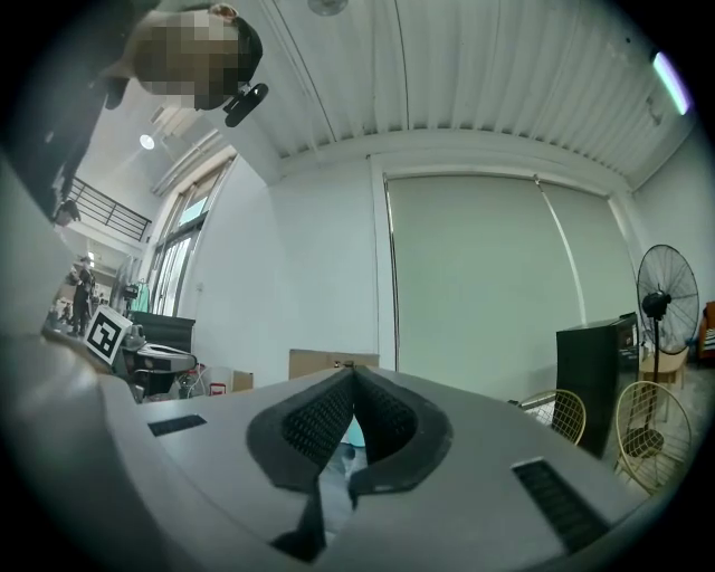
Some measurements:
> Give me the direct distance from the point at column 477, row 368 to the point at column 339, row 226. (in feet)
I'd say 4.8 ft.
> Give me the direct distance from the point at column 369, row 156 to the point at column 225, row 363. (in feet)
I'd say 7.7 ft.
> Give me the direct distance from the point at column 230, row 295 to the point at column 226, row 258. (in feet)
I'd say 1.5 ft.
